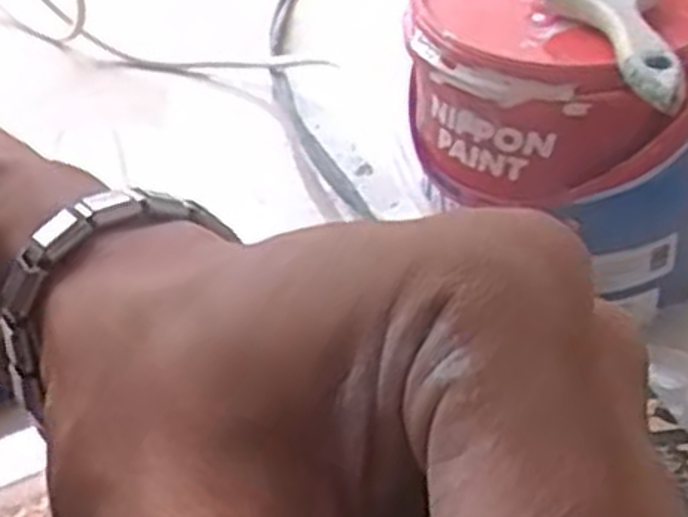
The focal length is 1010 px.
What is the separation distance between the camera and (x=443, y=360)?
0.389ft

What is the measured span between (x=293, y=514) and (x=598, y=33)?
0.43 metres

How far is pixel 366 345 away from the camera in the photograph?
127 mm

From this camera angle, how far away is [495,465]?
11.0 cm

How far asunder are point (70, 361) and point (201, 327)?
0.093 ft

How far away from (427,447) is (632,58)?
377mm

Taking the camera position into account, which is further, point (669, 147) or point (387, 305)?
point (669, 147)

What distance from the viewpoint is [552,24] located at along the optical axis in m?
0.53

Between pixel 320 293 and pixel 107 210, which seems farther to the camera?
pixel 107 210

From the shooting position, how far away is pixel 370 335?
0.13 metres

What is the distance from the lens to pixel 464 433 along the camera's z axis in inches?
4.44

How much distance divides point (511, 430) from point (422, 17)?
1.506ft

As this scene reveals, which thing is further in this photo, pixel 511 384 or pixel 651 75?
pixel 651 75

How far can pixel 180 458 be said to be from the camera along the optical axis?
0.13 meters

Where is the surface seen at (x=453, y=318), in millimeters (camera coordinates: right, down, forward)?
(13, 7, 120)

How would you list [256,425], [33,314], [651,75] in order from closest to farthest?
[256,425] < [33,314] < [651,75]

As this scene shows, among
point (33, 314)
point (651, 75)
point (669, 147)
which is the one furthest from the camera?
point (669, 147)

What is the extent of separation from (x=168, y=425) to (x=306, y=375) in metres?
0.02

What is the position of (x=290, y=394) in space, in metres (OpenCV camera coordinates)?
(-0.007, 0.017, 0.130)

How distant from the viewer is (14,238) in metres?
0.20

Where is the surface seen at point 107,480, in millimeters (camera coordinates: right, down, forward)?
(-32, 30, 137)

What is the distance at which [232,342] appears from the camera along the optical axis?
0.453ft
